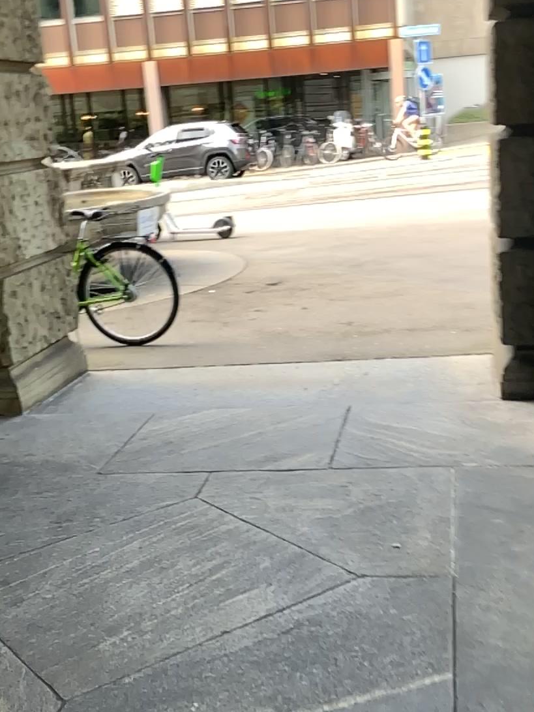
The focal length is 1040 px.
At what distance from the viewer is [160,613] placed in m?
3.07

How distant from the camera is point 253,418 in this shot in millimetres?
4909

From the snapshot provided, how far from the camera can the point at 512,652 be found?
8.79ft

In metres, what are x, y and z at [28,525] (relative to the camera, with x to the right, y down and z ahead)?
(-0.87, 0.62, 3.83)

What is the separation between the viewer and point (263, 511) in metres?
3.77

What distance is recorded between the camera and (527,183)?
477 cm

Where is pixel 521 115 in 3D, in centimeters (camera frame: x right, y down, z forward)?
(115, -109, 468)

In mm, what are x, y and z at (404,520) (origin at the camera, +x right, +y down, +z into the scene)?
(475, 568, 3578)

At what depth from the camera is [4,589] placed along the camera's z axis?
3325mm

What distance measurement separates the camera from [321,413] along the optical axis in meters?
4.91

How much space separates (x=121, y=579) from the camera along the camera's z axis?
3318 millimetres

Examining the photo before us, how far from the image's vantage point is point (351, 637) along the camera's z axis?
2.83 m
